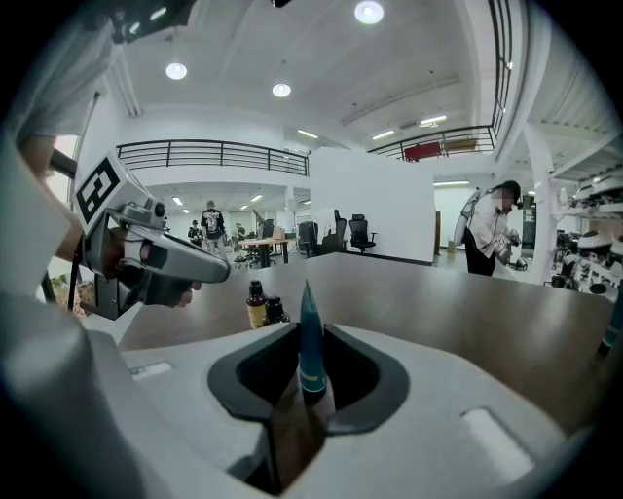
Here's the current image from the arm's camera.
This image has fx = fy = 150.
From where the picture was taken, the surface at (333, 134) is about 557.0 centimeters away.
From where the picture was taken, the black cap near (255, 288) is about 18.5 centimeters away.
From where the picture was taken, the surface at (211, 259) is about 13.3 centimeters away.
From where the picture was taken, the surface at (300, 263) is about 59.3 centimeters away.
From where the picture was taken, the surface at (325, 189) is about 434.1 centimeters away.
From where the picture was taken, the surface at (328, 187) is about 424.6 centimeters away.
